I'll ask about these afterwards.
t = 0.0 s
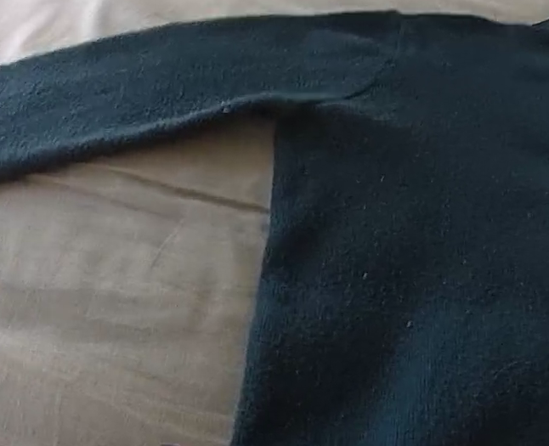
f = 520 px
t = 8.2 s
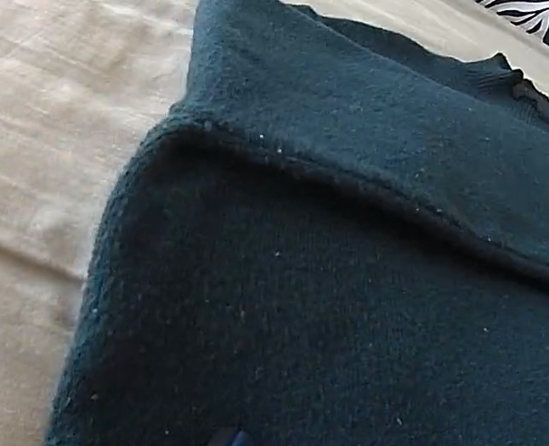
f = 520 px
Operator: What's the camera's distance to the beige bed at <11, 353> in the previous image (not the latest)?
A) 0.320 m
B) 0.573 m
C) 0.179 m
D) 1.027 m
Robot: C
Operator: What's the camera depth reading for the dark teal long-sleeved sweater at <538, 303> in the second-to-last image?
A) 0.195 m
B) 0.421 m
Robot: A
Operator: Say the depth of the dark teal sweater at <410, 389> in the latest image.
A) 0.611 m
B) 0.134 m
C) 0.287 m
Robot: B
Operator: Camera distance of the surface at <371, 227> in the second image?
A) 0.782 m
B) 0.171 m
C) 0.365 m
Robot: B
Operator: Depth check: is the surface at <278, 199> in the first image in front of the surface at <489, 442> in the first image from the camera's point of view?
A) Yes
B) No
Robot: B
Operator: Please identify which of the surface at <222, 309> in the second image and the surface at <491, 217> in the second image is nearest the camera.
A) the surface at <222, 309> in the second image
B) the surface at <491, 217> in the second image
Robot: A
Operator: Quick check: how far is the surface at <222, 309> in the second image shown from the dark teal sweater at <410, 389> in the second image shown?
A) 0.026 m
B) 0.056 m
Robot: B
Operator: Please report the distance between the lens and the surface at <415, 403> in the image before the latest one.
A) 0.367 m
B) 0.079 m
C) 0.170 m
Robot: C
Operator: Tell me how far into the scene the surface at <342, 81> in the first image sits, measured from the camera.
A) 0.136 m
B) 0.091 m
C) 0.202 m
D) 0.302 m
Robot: D
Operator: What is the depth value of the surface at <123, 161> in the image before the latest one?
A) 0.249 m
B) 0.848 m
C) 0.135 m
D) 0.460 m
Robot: A
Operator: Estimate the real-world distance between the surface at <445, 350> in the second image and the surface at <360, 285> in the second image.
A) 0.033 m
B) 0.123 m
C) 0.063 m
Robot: A
